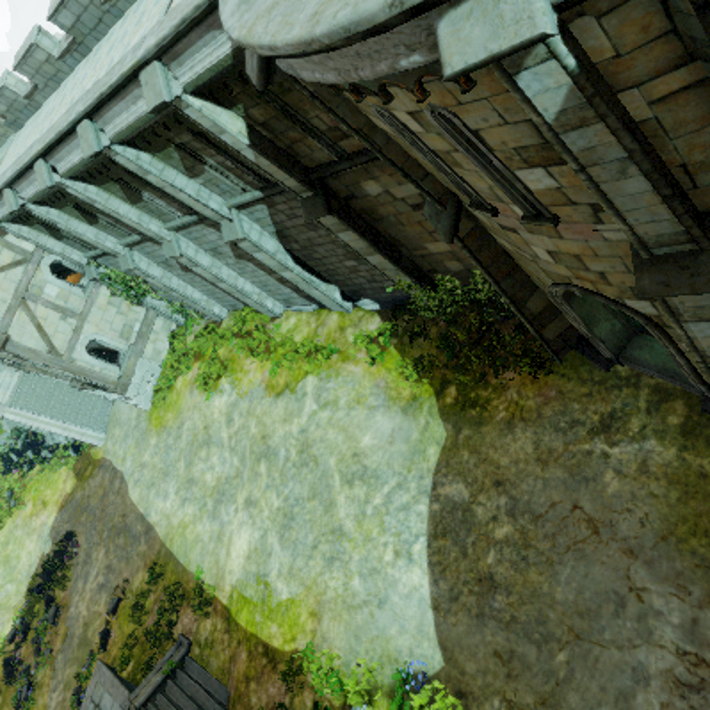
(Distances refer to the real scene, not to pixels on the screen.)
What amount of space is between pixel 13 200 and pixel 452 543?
17.1 meters

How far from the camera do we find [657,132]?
18.5 ft

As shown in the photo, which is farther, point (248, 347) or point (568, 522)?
point (248, 347)

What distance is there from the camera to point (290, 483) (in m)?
17.7

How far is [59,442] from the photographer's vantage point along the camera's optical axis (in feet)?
102

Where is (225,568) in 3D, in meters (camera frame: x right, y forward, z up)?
(-4.24, 18.83, -6.70)

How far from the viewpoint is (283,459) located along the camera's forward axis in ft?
60.1

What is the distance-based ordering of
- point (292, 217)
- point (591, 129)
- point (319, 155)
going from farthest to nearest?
point (292, 217) → point (319, 155) → point (591, 129)

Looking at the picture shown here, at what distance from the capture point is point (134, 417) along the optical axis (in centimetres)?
2708

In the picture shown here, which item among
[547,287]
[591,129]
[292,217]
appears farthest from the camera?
[292,217]

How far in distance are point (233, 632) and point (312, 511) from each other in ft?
14.0

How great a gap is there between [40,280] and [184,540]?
12113 mm

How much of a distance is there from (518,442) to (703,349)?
19.1 ft

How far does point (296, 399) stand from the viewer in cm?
1892

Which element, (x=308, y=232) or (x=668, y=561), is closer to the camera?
(x=668, y=561)

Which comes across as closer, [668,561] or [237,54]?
[237,54]

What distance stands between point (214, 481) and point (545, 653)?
12.5 metres

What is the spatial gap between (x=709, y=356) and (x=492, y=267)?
3.78 metres

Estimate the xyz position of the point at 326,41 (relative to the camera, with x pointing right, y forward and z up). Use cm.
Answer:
(-26, 495, 291)

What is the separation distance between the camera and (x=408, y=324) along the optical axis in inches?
685

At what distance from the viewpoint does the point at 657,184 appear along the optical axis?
5.87m

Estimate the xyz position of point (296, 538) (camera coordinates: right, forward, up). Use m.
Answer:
(-1.75, 16.83, -5.09)

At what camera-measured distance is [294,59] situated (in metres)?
6.09
